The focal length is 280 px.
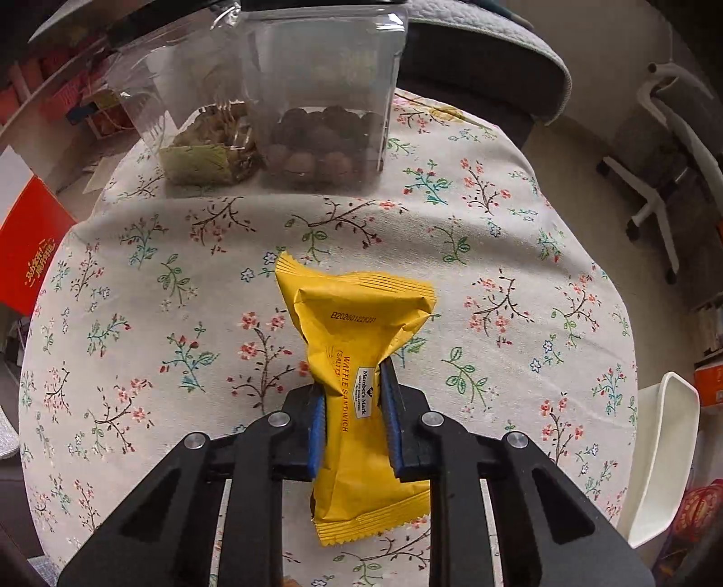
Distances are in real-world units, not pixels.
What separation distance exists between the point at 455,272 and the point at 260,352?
131 mm

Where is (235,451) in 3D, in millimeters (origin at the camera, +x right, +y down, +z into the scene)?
(-32, 41, 62)

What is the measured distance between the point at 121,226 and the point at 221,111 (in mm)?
123

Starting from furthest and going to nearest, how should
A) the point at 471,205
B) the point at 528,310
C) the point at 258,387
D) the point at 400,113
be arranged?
the point at 400,113
the point at 471,205
the point at 528,310
the point at 258,387

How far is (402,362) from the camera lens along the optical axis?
152 millimetres

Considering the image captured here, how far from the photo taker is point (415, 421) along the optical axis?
0.261 ft

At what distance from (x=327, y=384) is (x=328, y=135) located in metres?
0.145

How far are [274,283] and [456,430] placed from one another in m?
0.131

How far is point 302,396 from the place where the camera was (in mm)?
94

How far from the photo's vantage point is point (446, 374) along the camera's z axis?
0.150 metres

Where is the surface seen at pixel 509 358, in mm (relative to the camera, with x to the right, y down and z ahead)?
(98, 38, 155)

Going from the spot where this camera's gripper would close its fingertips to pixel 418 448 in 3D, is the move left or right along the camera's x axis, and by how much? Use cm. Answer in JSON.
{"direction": "right", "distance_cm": 1.8}

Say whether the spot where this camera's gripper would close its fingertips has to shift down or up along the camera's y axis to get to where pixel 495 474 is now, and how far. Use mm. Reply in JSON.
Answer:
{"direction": "down", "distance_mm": 17}

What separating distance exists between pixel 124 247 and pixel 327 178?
17.5 cm

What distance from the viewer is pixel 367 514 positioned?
86 mm

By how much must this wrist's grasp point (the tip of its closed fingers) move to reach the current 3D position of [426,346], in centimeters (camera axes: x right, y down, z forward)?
(4.1, -0.8, 2.5)

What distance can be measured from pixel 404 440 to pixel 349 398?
35 millimetres

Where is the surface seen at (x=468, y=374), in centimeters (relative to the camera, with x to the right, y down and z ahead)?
(6.6, 4.4, 15.0)

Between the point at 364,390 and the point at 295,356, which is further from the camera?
the point at 295,356

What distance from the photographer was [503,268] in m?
0.179

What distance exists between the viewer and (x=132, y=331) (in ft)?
0.472

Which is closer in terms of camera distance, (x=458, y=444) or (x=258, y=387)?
(x=458, y=444)

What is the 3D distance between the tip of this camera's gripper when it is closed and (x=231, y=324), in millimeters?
79

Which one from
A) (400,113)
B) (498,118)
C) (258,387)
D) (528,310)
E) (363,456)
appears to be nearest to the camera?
(363,456)

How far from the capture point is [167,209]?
16.4cm

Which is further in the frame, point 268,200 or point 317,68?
point 268,200

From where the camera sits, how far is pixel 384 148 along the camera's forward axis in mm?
196
